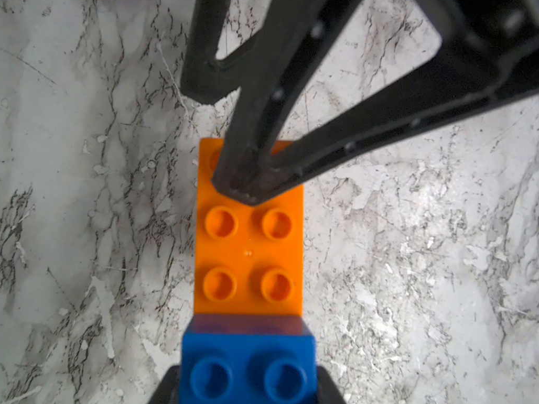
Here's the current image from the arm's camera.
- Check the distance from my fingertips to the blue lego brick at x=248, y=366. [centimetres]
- around 2.1 centimeters
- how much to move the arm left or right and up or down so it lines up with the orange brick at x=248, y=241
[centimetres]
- right: 0.2 centimeters, up: 3.1 centimeters
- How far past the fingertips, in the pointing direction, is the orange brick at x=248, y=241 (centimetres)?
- around 1.8 centimeters
